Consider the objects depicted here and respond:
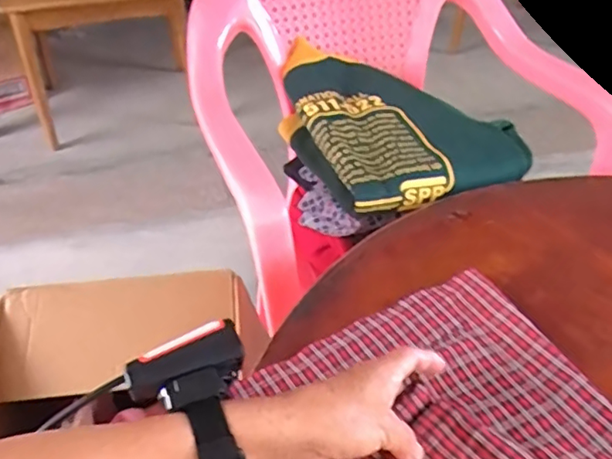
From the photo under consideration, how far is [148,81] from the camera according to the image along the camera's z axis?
5.598 ft

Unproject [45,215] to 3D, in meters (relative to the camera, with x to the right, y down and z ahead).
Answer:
(-0.685, -0.036, 1.528)

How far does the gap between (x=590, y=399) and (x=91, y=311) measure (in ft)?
2.029

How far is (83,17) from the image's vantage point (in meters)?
1.421

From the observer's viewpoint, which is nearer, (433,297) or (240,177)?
(433,297)

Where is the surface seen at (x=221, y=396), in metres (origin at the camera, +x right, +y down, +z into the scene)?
(-0.050, 0.098, 0.341)

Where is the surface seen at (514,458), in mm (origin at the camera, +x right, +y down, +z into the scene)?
(143, 157, 398)

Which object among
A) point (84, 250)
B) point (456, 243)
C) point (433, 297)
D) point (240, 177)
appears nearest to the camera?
point (433, 297)

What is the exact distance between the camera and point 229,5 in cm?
76.9

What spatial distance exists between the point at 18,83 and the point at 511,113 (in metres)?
1.431

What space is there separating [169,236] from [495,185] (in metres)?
0.863

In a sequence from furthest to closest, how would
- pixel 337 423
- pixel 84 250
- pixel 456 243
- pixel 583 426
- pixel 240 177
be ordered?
pixel 84 250 → pixel 240 177 → pixel 456 243 → pixel 583 426 → pixel 337 423

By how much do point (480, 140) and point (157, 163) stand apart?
1.081 metres

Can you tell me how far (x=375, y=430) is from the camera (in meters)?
0.360

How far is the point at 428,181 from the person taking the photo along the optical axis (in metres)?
0.658

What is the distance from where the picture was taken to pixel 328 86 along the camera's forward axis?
0.798m

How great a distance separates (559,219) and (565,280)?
0.276 ft

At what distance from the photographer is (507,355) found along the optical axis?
0.479 m

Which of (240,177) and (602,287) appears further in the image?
(240,177)

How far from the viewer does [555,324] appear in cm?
50.8

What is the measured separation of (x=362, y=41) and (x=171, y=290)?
1.512ft

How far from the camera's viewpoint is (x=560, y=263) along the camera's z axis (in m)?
0.563

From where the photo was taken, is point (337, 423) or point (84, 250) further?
point (84, 250)
